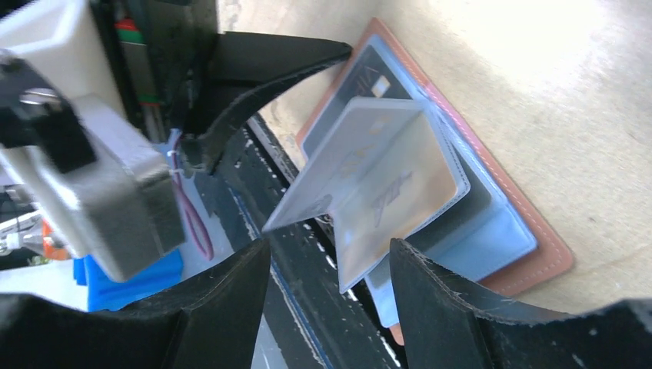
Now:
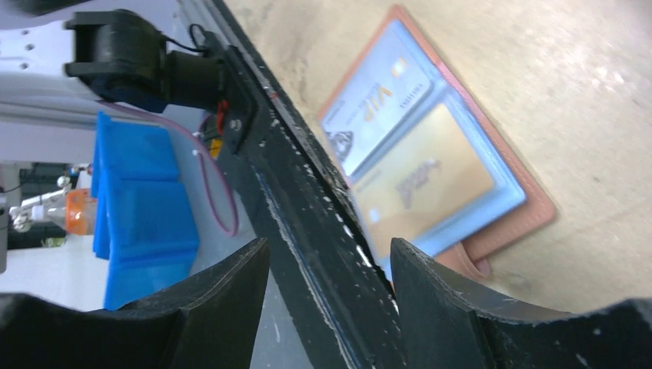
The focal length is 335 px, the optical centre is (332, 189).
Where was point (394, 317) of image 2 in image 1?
[384, 356]
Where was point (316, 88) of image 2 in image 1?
[288, 107]
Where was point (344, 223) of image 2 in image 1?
[326, 253]
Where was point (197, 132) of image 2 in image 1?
[172, 151]
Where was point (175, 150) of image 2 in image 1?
hidden
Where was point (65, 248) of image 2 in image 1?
[53, 265]
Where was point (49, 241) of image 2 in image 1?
[36, 258]
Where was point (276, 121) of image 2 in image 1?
[250, 142]
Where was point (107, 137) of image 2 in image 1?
hidden
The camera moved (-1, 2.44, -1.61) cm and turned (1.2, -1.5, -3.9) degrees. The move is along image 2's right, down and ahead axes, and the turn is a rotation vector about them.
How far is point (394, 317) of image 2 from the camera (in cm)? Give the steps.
Same point in image 1: (384, 356)
Lens distortion: small
With the camera's turn undone = (384, 356) rotated by (-1.2, 1.5, 3.9) degrees = (382, 369)
Parallax in y = 369 - 317 = 52 px
Pixels from centre = 369 - 189 = 180 px
Depth = (focal length * move down - pixels from centre * move ahead) / parallax = (335 * 2.44 - 180 * (-1.61)) / 52 = (817.4 - (-289.8)) / 52 = 1107.2 / 52 = 21.3 cm
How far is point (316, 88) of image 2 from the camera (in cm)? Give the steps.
Same point in image 1: (288, 107)
Lens distortion: small
With the camera's turn undone = (288, 107) rotated by (-1.2, 1.5, 3.9) degrees = (302, 112)
Parallax in y = 112 - 88 = 24 px
Pixels from centre = 112 - 189 = -77 px
Depth = (focal length * move down - pixels from centre * move ahead) / parallax = (335 * 2.44 - (-77) * (-1.61)) / 24 = (817.4 - 123.97) / 24 = 693.43 / 24 = 28.9 cm
